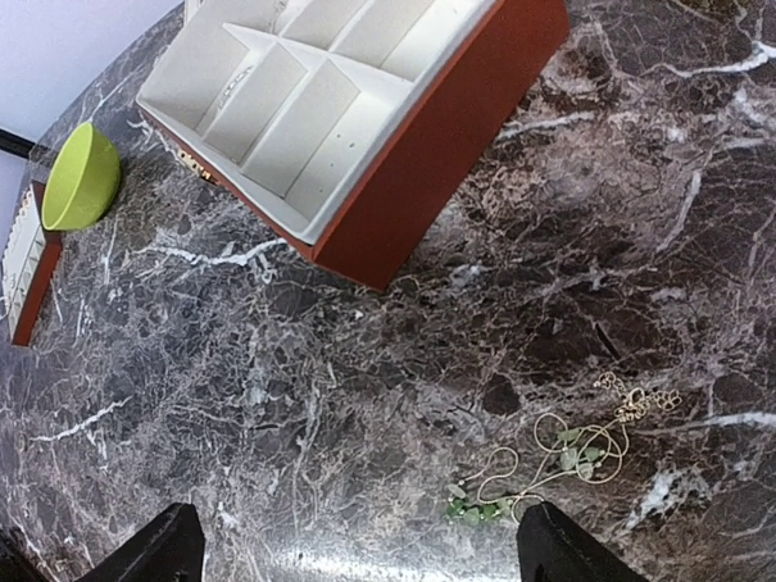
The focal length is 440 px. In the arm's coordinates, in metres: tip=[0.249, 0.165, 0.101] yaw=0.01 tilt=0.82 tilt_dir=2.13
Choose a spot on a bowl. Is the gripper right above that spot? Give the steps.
Bowl: pixel (84, 180)
Where the gripper would land: (470, 473)
Offset right in the picture ≈ -0.304 m
Offset up in the picture ≈ 0.214 m
Picture right, in the arm's axes = (cos(yaw), sin(yaw)) = (cos(0.01), sin(0.01)) = (1.000, 0.010)
Picture up, in the arm's axes = (-sin(yaw), cos(yaw)) = (-0.010, 1.000)
Move = offset right × picture right + offset up × picture up = -0.304 × (1.000, 0.010) + 0.214 × (-0.010, 1.000) = (-0.306, 0.211) m
Goal = tip + move = (0.249, 0.165) + (-0.306, 0.211) = (-0.057, 0.376) m
Distance to move = √((-0.306)² + 0.211²) = 0.372 m
Lined up (within 0.02 m)? 0.372 ≥ 0.02, so no
